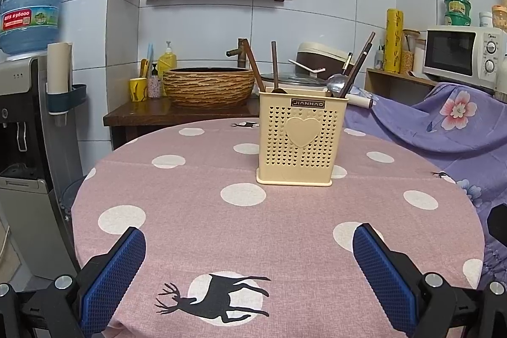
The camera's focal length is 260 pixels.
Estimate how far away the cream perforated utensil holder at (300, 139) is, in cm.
42.1
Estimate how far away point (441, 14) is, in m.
0.905
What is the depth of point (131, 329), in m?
0.172
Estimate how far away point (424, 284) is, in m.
0.060
